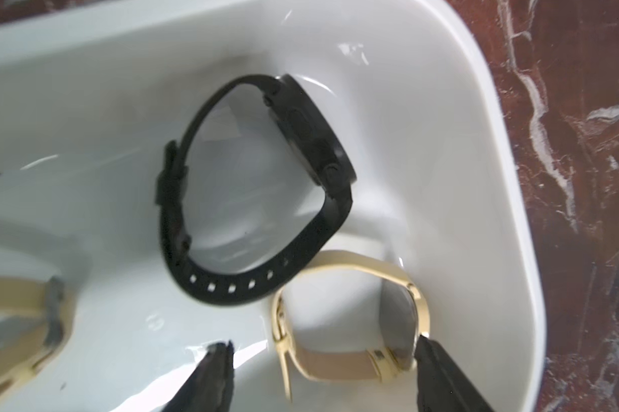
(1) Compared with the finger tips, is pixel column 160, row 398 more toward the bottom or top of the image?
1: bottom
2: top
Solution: 1
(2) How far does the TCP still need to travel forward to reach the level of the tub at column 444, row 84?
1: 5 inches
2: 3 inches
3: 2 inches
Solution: 3
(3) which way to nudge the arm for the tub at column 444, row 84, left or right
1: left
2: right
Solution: 2
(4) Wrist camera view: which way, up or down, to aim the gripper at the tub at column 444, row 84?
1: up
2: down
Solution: 1
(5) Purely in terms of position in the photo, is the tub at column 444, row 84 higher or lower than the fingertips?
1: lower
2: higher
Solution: 2
